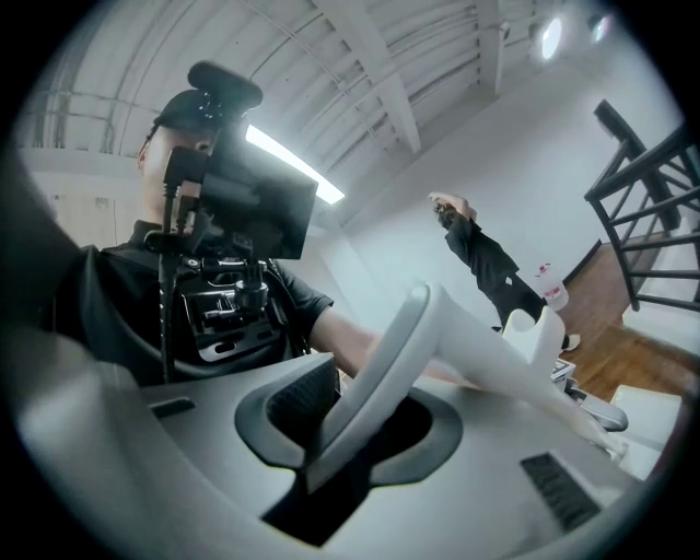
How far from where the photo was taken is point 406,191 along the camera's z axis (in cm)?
215.7

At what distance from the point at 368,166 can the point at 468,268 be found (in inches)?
80.57

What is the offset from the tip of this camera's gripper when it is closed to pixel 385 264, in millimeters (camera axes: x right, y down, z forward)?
(521, -265, 2301)

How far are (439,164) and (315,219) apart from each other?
202.4cm

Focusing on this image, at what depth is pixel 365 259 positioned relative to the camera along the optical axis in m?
2.56

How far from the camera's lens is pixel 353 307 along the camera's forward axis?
8.307 ft

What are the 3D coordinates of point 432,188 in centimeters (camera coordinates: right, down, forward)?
(112.4, -123.6, 197.6)

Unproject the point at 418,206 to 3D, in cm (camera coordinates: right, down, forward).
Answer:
(94.0, -100.8, 210.3)

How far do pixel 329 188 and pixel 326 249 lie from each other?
1.32 metres

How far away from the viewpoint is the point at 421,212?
2.10m

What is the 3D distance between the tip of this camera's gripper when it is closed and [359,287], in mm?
2365

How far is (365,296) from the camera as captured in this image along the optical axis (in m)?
2.43

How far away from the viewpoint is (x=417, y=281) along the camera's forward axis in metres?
2.19

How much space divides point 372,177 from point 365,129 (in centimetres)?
79.9

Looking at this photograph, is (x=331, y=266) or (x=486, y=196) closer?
(x=486, y=196)

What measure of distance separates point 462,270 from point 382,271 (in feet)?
3.63

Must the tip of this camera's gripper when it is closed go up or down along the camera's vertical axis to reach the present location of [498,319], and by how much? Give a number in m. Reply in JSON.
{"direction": "down", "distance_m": 0.477}

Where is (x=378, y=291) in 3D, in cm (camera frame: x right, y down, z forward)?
(40.8, 19.0, 237.0)

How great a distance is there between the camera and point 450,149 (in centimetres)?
175.5

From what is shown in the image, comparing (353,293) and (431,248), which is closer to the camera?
(431,248)

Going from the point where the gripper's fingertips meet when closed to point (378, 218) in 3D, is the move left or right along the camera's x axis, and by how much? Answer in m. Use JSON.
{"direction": "right", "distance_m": 0.434}

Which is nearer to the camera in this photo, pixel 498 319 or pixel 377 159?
pixel 498 319

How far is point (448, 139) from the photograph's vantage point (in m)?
1.73

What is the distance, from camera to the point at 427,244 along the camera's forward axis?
2102mm

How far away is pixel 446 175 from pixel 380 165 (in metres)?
1.02
